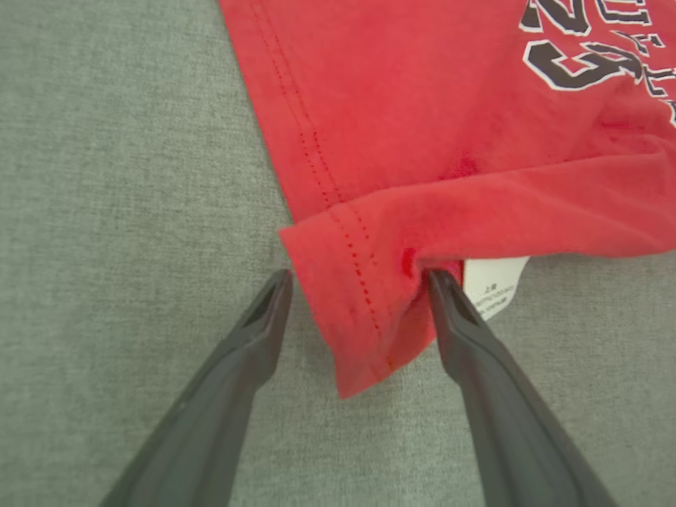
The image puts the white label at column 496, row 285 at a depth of one hundred fifteen millimetres.
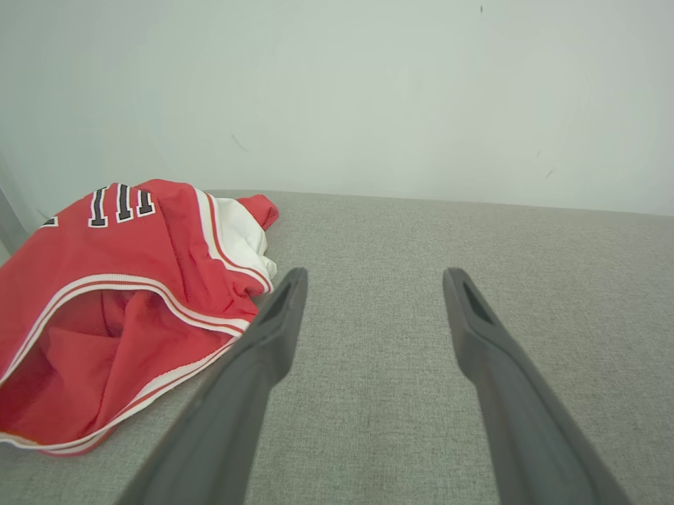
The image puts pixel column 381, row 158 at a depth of six hundred one millimetres.
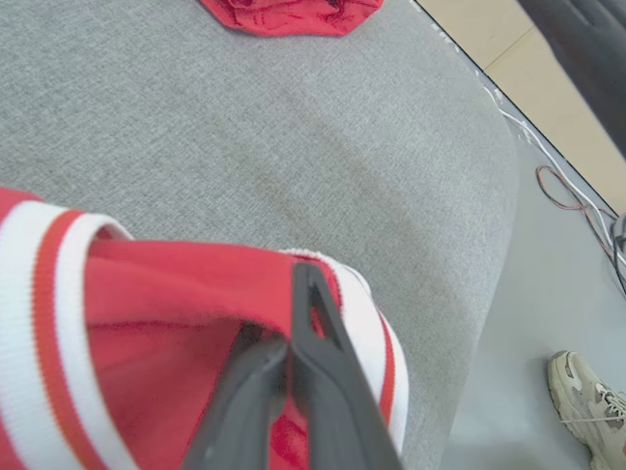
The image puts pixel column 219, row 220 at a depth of one hundred eighty-seven millimetres.
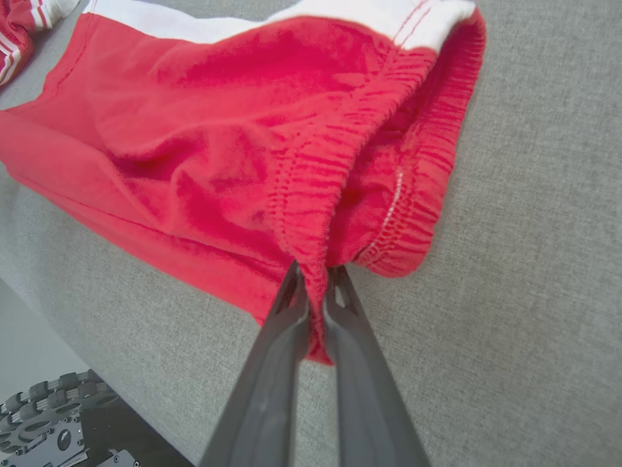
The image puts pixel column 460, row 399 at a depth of one hundred one millimetres.
